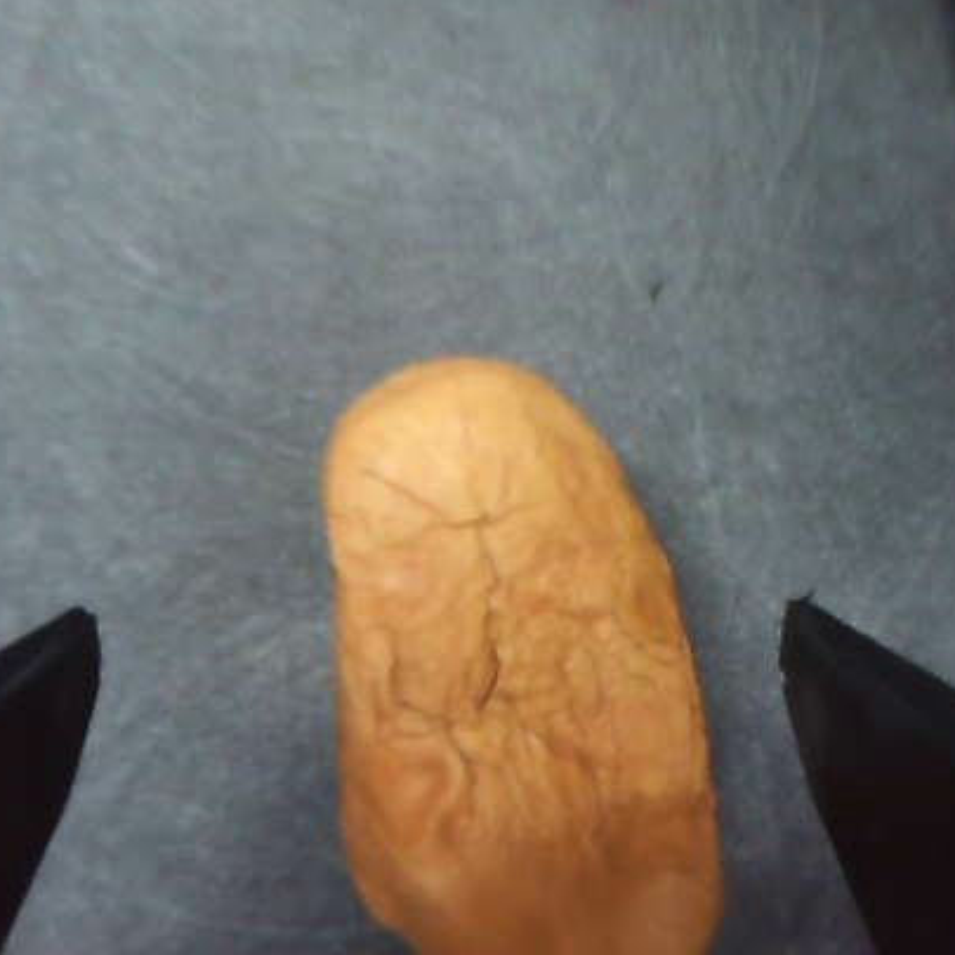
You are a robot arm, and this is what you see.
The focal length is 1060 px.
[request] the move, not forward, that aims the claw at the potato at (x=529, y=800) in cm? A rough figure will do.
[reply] Right 1 centimeter, down 3 centimeters.
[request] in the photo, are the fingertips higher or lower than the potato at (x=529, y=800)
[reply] The fingertips are higher in the photo.
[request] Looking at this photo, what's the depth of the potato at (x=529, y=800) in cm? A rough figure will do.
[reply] 14 centimeters.
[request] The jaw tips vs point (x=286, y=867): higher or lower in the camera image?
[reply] In the camera image, the jaw tips appear higher than point (x=286, y=867).
